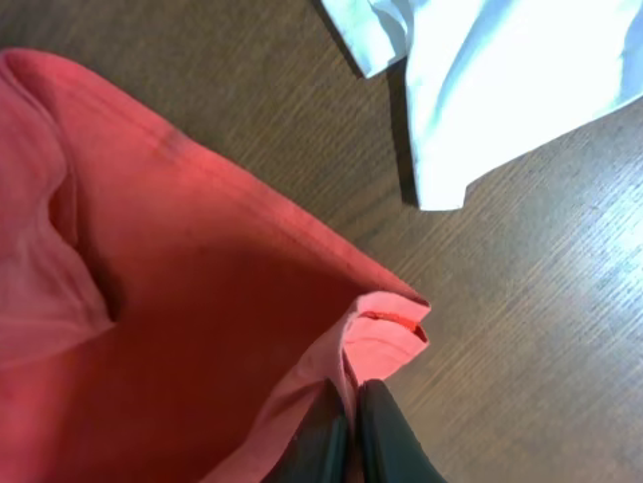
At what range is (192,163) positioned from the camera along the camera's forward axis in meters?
0.209

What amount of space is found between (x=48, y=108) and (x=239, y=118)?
89 millimetres

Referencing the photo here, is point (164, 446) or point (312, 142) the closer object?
point (312, 142)

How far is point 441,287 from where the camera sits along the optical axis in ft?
0.690

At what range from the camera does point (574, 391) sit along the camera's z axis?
21.2 centimetres

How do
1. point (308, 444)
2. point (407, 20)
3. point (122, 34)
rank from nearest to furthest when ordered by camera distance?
1. point (308, 444)
2. point (407, 20)
3. point (122, 34)

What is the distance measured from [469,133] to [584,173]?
5.9 cm

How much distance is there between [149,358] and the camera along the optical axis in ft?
0.762

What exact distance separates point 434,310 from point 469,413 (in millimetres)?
59

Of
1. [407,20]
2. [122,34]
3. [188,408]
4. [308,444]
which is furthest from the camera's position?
[188,408]

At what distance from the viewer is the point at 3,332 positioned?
0.229 meters

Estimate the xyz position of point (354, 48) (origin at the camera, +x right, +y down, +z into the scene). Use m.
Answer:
(0.015, -0.086, 0.192)

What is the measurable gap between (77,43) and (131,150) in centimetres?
5.5

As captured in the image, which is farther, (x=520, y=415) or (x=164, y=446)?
(x=164, y=446)

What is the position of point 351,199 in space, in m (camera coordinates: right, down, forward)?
(0.015, -0.020, 0.208)

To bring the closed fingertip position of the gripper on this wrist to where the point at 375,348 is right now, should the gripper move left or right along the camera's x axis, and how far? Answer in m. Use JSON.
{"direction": "right", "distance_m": 0.019}

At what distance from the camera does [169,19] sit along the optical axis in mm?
202

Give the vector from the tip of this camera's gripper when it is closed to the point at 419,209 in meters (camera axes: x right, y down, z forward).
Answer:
(0.040, -0.049, 0.110)

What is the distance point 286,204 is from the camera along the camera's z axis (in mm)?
209

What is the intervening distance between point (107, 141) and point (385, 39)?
137 millimetres

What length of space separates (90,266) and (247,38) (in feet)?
0.445

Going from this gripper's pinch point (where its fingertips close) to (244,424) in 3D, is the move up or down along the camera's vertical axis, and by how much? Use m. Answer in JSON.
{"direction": "down", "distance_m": 0.060}

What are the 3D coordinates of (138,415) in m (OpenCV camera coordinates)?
(-0.097, 0.092, 0.238)

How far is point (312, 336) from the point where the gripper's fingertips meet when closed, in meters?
0.123

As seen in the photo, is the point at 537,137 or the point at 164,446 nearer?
the point at 537,137

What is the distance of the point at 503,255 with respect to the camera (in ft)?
0.671

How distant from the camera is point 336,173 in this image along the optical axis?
20.6 cm
